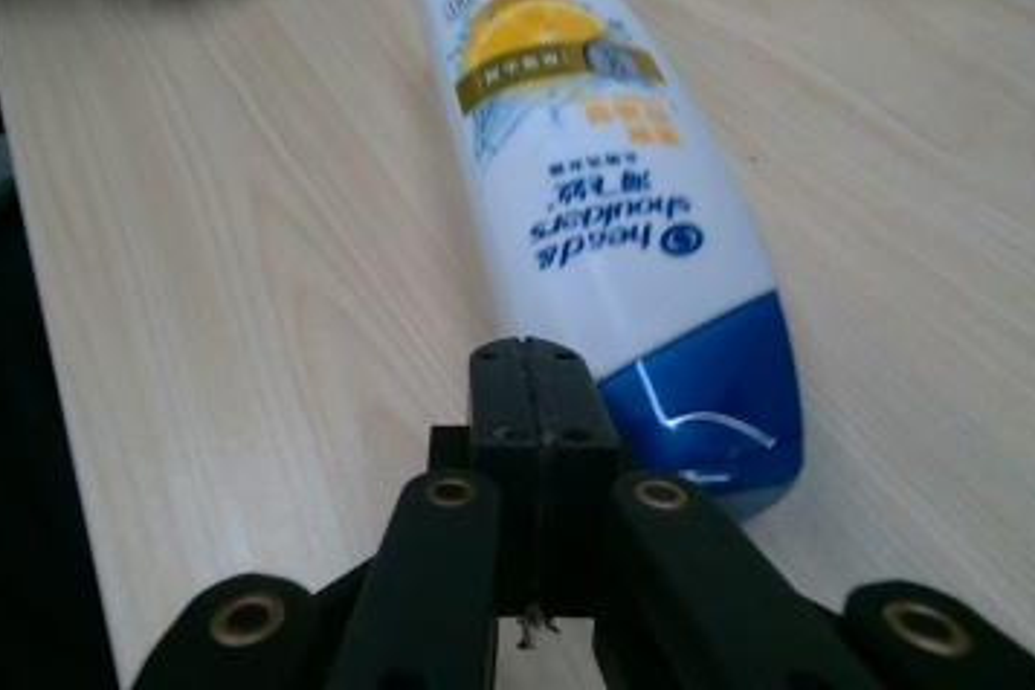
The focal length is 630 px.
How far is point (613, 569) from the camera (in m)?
0.072
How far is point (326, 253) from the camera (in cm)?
17.8
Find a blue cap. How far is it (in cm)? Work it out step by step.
Location: (703, 401)
Edge pixels: (685, 338), (768, 504)
Apparent size = sqrt((768 - 685)**2 + (504 - 338)**2) = 186 px
Real size ~ 3.3 cm
Depth = focal length * real size / apparent size = 630 * 3.3 / 186 = 11.2 cm
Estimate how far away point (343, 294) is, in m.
0.170
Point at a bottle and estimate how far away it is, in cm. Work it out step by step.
Location: (627, 262)
Edge pixels: (491, 280), (749, 212)
Apparent size = sqrt((749 - 491)**2 + (280 - 212)**2) = 267 px
Real size ~ 5.7 cm
Depth = focal length * real size / apparent size = 630 * 5.7 / 267 = 13.4 cm
